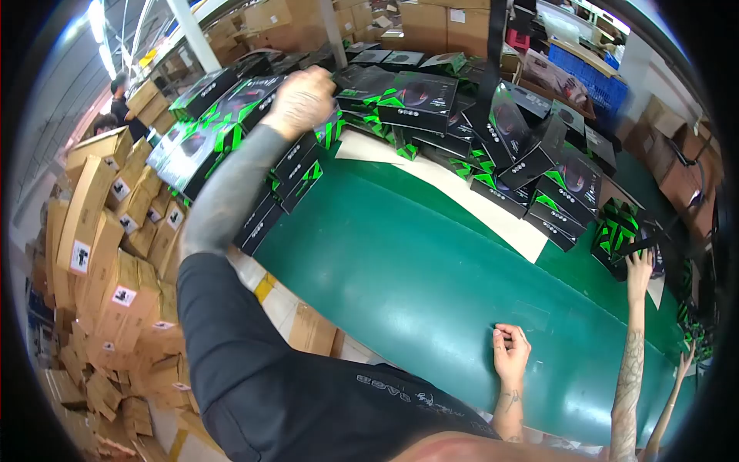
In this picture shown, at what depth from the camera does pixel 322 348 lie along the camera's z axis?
0.97 meters

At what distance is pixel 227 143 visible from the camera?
1.091ft

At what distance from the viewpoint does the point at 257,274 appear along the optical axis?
1394 millimetres

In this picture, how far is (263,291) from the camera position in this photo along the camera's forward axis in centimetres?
126.1

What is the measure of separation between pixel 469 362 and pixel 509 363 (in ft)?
0.31

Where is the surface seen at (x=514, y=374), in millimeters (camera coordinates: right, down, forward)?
(265, 254, 323)

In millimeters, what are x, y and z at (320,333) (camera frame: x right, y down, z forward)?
(-230, 434, 989)

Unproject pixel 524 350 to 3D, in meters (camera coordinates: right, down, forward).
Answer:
(0.286, 0.212, 0.337)

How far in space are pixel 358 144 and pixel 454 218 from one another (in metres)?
0.38

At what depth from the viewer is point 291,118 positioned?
325mm

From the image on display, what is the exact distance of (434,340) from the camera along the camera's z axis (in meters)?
0.44

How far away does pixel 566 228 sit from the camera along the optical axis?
42.3cm

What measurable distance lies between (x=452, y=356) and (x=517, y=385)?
6.10 inches

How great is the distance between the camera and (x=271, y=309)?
1198 mm

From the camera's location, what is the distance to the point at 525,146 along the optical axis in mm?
447

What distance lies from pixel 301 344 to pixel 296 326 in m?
0.09
